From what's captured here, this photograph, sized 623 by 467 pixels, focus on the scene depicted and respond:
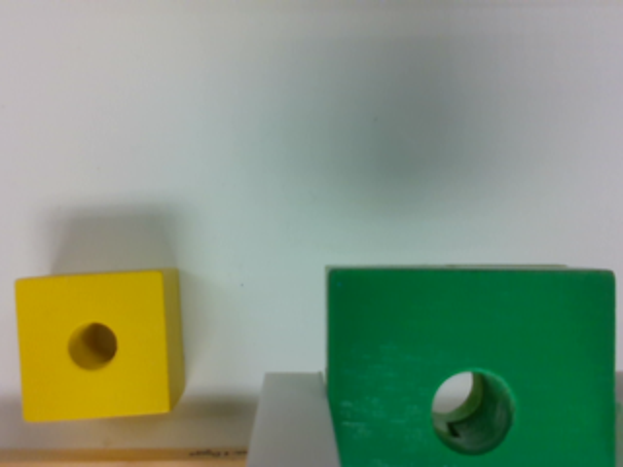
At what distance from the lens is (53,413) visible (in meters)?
0.208

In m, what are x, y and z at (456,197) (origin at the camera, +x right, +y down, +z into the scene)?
(0.058, -0.014, 0.241)

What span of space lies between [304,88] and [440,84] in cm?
5.5

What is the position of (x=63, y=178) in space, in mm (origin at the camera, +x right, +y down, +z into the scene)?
(-97, -21, 234)

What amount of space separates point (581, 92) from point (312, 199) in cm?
11.6

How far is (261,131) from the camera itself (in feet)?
0.779

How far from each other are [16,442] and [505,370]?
8.05 inches

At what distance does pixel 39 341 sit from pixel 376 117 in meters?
0.149

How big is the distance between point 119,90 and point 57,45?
0.029m

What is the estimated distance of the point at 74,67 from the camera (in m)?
0.234

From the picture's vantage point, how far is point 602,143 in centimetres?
24.3

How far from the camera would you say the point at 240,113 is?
0.237 meters

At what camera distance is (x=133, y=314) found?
209 mm

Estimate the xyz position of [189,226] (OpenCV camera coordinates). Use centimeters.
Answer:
(-4.9, -0.2, 23.7)

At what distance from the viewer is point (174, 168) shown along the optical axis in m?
0.236

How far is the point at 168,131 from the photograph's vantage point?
0.236m

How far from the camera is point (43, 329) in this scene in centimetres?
20.7

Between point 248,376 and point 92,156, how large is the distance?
0.106 meters
